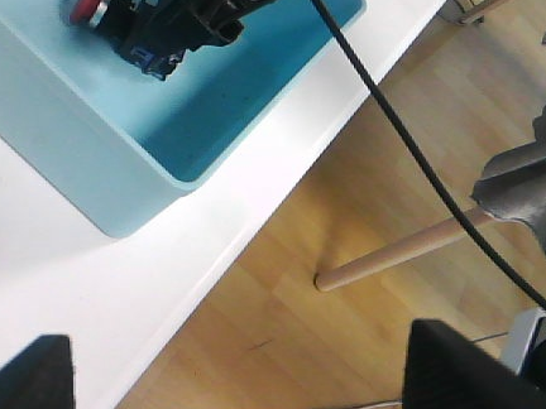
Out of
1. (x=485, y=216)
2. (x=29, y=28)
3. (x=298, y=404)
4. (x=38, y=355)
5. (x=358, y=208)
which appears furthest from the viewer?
(x=358, y=208)

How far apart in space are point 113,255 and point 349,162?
4.608 ft

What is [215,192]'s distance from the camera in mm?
440

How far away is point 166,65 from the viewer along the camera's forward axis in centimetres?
42.2

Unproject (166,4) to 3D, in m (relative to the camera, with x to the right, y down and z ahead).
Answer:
(-0.059, -0.111, 0.343)

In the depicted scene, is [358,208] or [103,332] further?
[358,208]

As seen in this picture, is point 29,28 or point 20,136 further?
point 29,28

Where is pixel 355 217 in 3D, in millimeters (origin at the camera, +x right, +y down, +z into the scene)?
(222, 36, 1673)

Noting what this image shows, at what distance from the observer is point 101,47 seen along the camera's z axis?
0.425 metres

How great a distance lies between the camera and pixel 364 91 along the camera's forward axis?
58.1 cm

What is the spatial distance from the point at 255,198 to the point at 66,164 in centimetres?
15.4

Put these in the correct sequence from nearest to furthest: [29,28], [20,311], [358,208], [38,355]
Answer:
[38,355] → [20,311] → [29,28] → [358,208]

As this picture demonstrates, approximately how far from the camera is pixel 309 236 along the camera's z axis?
155.5 centimetres

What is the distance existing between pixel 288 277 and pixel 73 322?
1.138 meters

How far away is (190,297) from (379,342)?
48.36 inches

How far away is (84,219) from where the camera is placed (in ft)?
1.238

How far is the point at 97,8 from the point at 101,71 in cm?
4.0

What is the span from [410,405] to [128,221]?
26.1 centimetres

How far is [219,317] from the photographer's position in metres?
1.328

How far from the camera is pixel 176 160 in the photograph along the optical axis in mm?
425

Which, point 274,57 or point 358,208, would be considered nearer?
point 274,57

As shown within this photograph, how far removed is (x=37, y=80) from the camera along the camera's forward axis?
306 millimetres

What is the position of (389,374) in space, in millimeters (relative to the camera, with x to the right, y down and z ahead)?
(285, 416, 1527)
